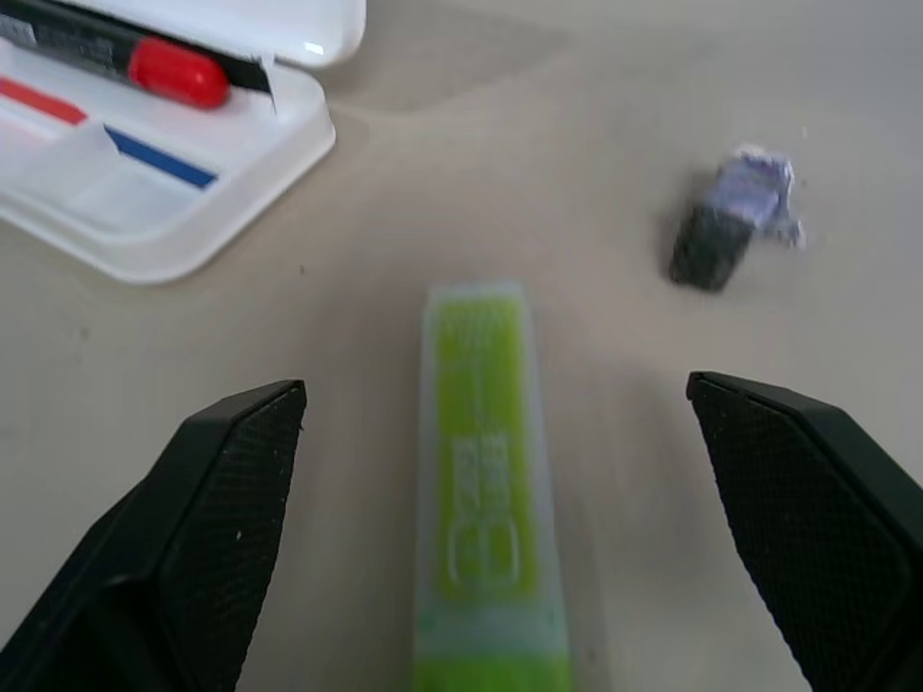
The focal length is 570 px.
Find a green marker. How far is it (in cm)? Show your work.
Position in the image: (485, 482)
Endpoints: (417, 487), (551, 487)
Size in the image = 551 − 417 = 134 px
True size ≈ 2.3 cm
Distance from the camera = focal length × true size ÷ size in the image = 570 × 2.3 ÷ 134 = 9.8 cm
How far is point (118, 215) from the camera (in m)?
0.158
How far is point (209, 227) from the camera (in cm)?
14.9
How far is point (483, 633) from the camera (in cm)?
8.2
